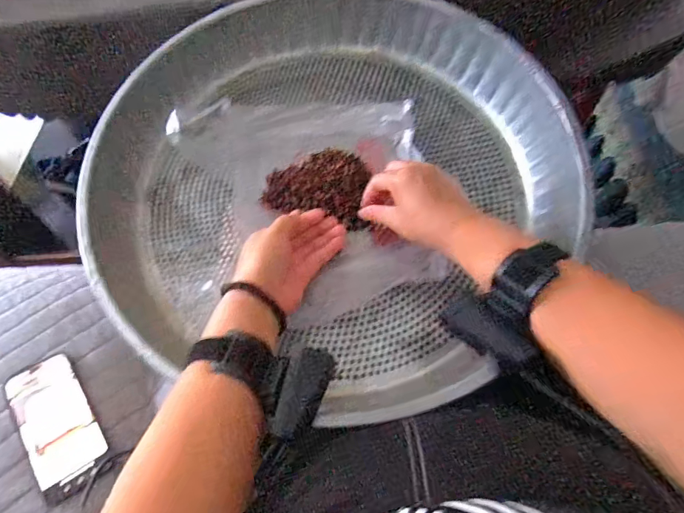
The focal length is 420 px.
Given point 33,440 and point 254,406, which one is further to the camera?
point 33,440

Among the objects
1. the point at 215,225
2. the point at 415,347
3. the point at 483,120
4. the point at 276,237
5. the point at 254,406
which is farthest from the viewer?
the point at 483,120

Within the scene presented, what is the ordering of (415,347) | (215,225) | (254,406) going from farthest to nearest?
(215,225) > (415,347) > (254,406)

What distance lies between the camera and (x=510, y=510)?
184 millimetres

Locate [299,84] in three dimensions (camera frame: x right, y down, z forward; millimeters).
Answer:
(-60, -233, 564)

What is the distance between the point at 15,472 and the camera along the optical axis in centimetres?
42.3

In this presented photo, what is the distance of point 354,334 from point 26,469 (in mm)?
390

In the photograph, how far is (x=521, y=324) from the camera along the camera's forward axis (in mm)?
332

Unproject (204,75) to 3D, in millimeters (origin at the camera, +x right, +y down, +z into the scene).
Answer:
(-182, -239, 535)

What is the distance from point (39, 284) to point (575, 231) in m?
0.680

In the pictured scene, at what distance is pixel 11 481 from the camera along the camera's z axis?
418 mm

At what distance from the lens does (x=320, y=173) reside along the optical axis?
0.488 metres

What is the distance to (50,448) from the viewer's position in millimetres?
435

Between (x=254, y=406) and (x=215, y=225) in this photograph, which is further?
(x=215, y=225)

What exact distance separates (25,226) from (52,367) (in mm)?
693

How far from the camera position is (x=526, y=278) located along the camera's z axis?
1.082 feet

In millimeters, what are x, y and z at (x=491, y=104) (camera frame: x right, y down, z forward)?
(175, -180, 518)

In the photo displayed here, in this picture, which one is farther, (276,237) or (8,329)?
(8,329)

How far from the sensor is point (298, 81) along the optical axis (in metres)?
0.569

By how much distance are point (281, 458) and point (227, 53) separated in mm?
496

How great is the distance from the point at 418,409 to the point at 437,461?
0.043m

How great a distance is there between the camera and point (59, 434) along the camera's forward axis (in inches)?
17.53

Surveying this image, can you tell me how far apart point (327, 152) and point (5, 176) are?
53.01 inches
